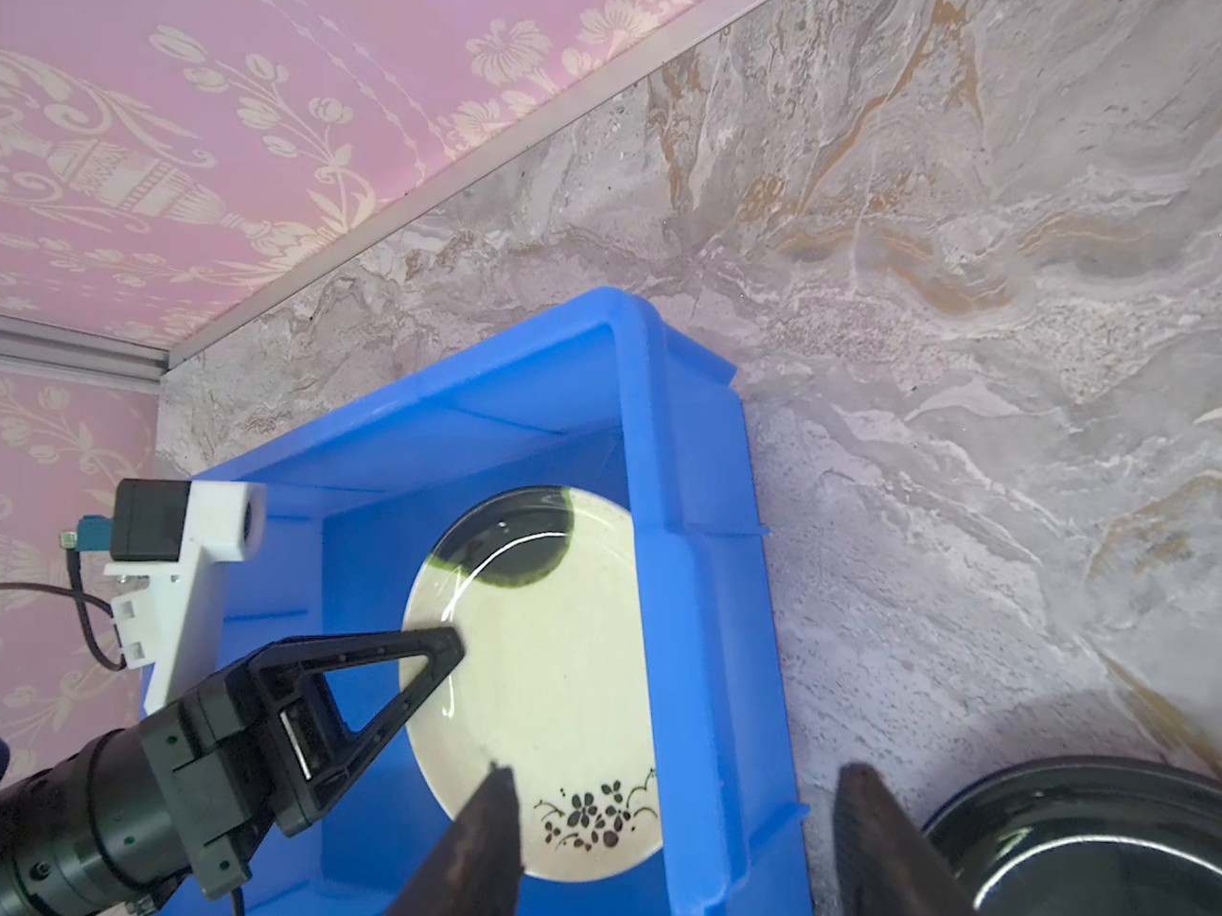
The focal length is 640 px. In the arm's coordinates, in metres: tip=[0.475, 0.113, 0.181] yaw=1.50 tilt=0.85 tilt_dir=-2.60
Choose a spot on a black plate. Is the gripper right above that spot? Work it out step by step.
Black plate: pixel (1158, 892)
Spot straight below the gripper: (922, 675)
Offset right in the picture: about 0.063 m
Offset up in the picture: about -0.052 m
Picture right, in the arm's axes = (cos(yaw), sin(yaw)) = (cos(1.50), sin(1.50)) = (0.071, 0.997)
Picture up, in the arm's axes = (-sin(yaw), cos(yaw)) = (-0.997, 0.071)
Move = offset right * picture right + offset up * picture up = 0.063 * (0.071, 0.997) + (-0.052) * (-0.997, 0.071) = (0.056, 0.059) m
Goal = tip + move = (0.475, 0.113) + (0.056, 0.059) = (0.531, 0.172) m
Length of the move = sqrt(0.056^2 + 0.059^2) = 0.081 m
Lined up (within 0.02 m)? 0.081 >= 0.02, so no
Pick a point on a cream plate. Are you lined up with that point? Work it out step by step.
Cream plate: pixel (527, 577)
Spot straight below the gripper: (922, 675)
Offset right in the picture: about -0.160 m
Offset up in the picture: about 0.030 m
Picture right, in the arm's axes = (cos(yaw), sin(yaw)) = (cos(1.50), sin(1.50)) = (0.071, 0.997)
Picture up, in the arm's axes = (-sin(yaw), cos(yaw)) = (-0.997, 0.071)
Move = offset right * picture right + offset up * picture up = -0.160 * (0.071, 0.997) + 0.030 * (-0.997, 0.071) = (-0.041, -0.157) m
Goal = tip + move = (0.475, 0.113) + (-0.041, -0.157) = (0.434, -0.044) m
Length of the move = sqrt((-0.041)^2 + (-0.157)^2) = 0.162 m
Lined up (within 0.02 m)? 0.162 >= 0.02, so no
